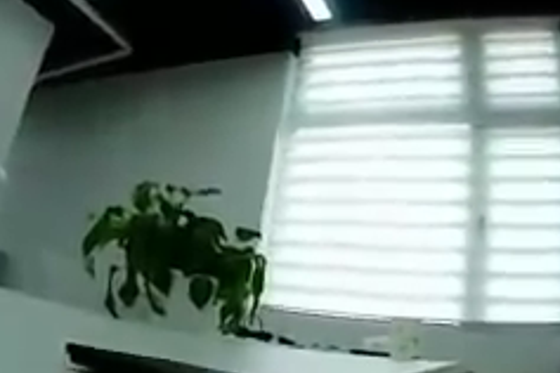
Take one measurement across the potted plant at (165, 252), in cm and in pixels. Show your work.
Actual size: about 40.6 cm
Edge pixels: (84, 239), (264, 269)
Size in pixels = sqrt((264 - 84)^2 + (269 - 239)^2) = 182 px
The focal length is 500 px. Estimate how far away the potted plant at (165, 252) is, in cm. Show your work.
Distance = focal length * actual size / size in pixels = 500 * 40.6 / 182 = 111.5 cm
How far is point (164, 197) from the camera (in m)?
1.117
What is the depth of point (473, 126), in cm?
258.6
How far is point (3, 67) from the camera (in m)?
2.837
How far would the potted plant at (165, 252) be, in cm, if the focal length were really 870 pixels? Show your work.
Distance = focal length * actual size / size in pixels = 870 * 40.6 / 182 = 194.1 cm
